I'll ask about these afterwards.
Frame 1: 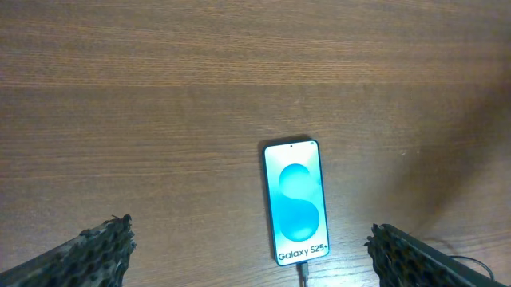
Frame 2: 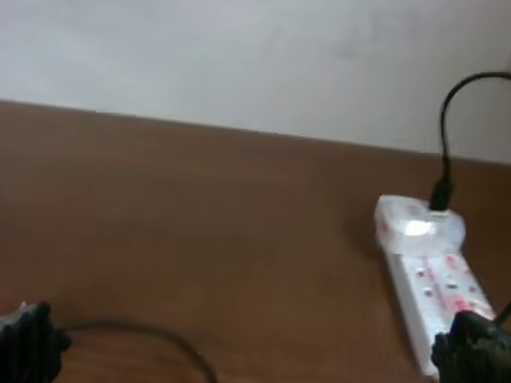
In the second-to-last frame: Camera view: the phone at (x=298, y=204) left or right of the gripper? Right
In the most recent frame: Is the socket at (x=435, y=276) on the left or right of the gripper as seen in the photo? Right
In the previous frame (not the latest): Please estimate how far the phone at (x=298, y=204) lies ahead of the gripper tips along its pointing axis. 193 mm
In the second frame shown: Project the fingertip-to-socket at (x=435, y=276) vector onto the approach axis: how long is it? 201 mm
